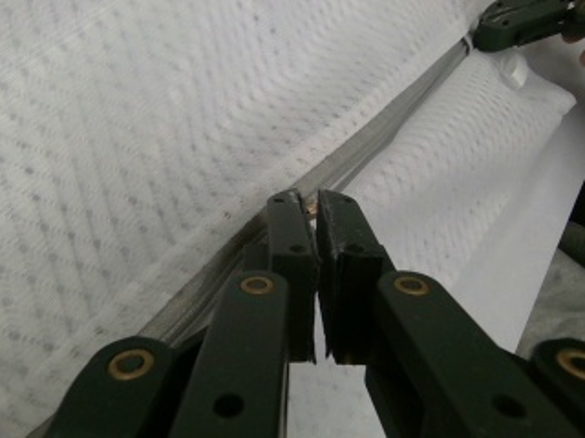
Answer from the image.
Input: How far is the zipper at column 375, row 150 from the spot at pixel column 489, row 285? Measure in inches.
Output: They're about 4.2 in apart.
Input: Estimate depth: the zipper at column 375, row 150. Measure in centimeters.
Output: The depth is 17.6 cm.
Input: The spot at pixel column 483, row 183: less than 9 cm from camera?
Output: No.
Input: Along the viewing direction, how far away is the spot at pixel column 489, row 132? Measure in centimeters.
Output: It's roughly 20.4 cm from the lens.
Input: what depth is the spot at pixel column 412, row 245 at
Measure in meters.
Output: 0.172 m, roughly.
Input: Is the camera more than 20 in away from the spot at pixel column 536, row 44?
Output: No.
